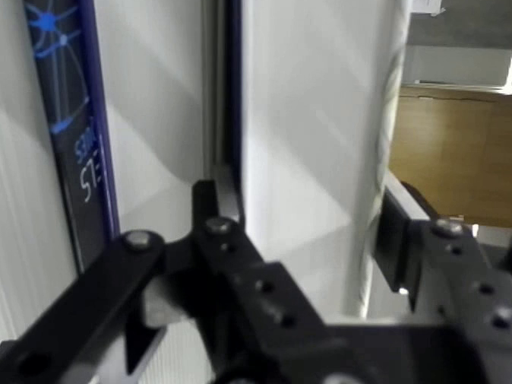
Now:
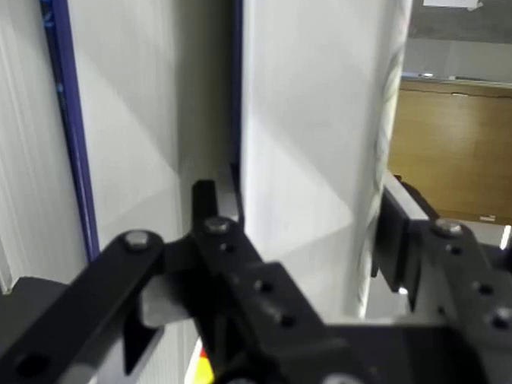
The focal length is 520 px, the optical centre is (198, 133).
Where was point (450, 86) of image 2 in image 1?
[416, 89]
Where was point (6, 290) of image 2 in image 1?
out of view
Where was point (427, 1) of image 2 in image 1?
hidden
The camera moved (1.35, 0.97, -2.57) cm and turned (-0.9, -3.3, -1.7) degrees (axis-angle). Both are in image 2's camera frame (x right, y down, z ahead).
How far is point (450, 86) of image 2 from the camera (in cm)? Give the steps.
Same point in image 1: (416, 89)
Lens distortion: small
With the camera's turn undone = (416, 89) rotated by (0.9, 3.3, 1.7) degrees = (454, 87)
Shift in x = 454 - 450 = 4 px, too small to triangulate
Estimated depth ≈ 365.0 cm
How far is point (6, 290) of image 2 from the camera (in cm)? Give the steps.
Same point in image 1: out of view, so can't triangulate
Estimated depth ≈ 22.2 cm
